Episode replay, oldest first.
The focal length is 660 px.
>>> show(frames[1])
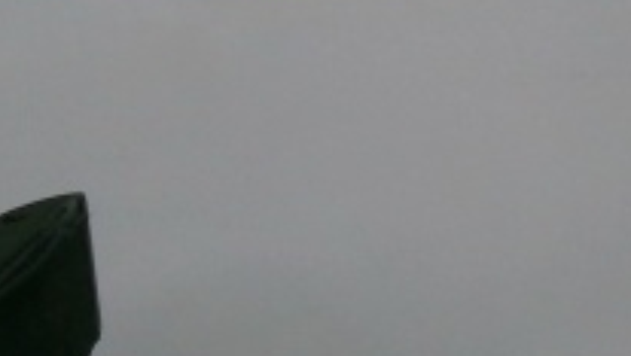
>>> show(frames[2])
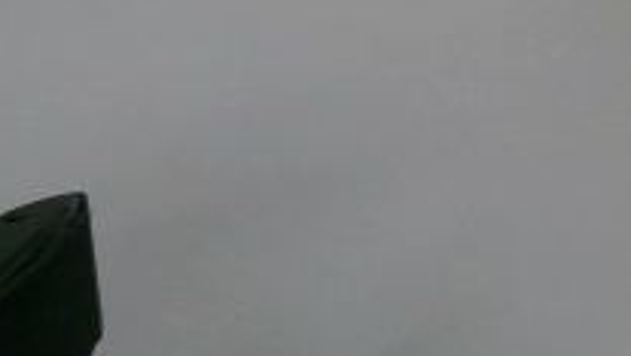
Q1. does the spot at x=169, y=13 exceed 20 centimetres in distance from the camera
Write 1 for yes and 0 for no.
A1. 1

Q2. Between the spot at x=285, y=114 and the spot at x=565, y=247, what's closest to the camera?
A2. the spot at x=565, y=247

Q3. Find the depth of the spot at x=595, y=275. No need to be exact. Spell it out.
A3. eighteen centimetres

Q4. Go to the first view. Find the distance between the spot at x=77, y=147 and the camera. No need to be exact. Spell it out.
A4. twenty-seven centimetres

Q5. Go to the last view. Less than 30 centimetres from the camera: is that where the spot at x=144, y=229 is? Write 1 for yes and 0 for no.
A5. 1

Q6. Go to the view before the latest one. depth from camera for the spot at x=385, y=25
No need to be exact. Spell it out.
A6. thirty-eight centimetres

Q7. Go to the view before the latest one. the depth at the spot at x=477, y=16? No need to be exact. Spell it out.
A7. forty centimetres

